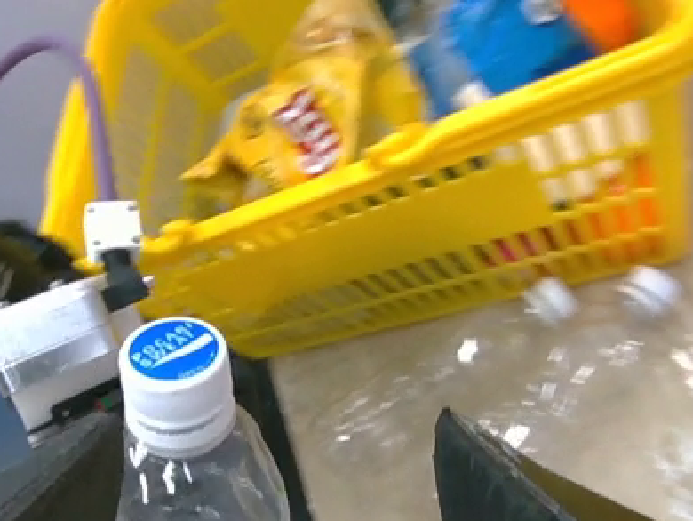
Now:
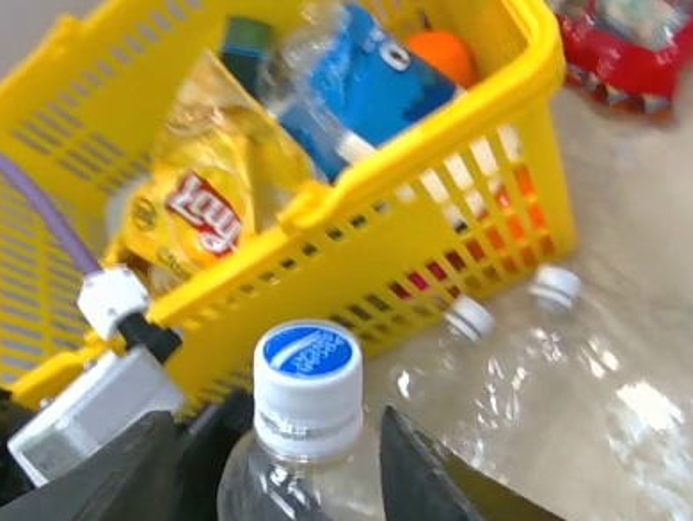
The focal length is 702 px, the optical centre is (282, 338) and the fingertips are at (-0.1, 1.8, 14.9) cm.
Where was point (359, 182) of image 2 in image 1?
[458, 131]
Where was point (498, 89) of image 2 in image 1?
[626, 62]
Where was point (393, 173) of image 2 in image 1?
[495, 129]
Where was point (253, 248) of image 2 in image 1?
[336, 177]
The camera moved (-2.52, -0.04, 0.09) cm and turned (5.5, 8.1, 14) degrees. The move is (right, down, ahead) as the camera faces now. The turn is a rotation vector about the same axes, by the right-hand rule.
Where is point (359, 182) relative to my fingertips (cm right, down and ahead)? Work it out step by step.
In image 1: (458, 131)
Lens distortion: small
Corrected for the turn = (458, 131) rotated by (-5.5, -8.1, -14) degrees = (309, 183)
Parallax in x = 309 - 359 = -50 px
Pixels from centre = 309 - 282 = 27 px
Depth = (focal length · move right - pixels from centre · move ahead) / parallax = (702 · (-2.52) - 27 · 0.09) / (-50) = (-1769.04 - 2.43) / (-50) = -1771.47 / (-50) = 35.4 cm
Right of the camera = (x - centre x) · depth / focal length = (359 - 282) · 35.4 / 702 = 3.9 cm
Down from the camera = (y - centre y) · depth / focal length = (182 - 338) · 35.4 / 702 = -7.9 cm
From the fingertips = (right, down, depth) - fingertips = (3.9, -7.9, 35.4) - (-0.1, 1.8, 14.9) = (4.0, -9.7, 20.5) cm
Would closing now pinch that exact spot? no
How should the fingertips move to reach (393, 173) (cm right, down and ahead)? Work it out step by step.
In image 1: (495, 129)
Lens distortion: small
Corrected for the turn = (495, 129) rotated by (-5.5, -8.1, -14) degrees = (342, 174)
Parallax in x = 342 - 393 = -51 px
Pixels from centre = 342 - 282 = 60 px
Depth = (focal length · move right - pixels from centre · move ahead) / parallax = (702 · (-2.52) - 60 · 0.09) / (-51) = (-1769.04 - 5.4) / (-51) = -1774.44 / (-51) = 34.8 cm
Right of the camera = (x - centre x) · depth / focal length = (393 - 282) · 34.8 / 702 = 5.5 cm
Down from the camera = (y - centre y) · depth / focal length = (173 - 338) · 34.8 / 702 = -8.2 cm
From the fingertips = (right, down, depth) - fingertips = (5.5, -8.2, 34.8) - (-0.1, 1.8, 14.9) = (5.6, -10.0, 19.9) cm
Would closing now pinch that exact spot? no
